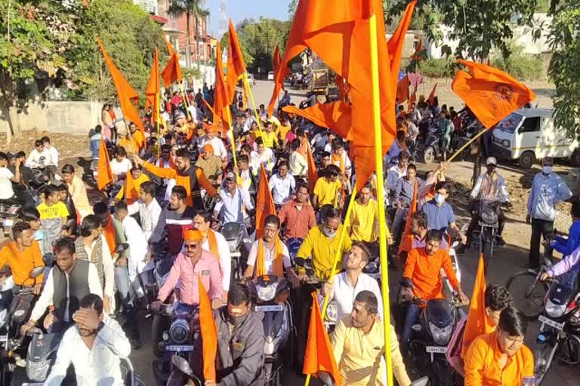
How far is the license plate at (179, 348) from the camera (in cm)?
458.6
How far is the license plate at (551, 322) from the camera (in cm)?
519.3
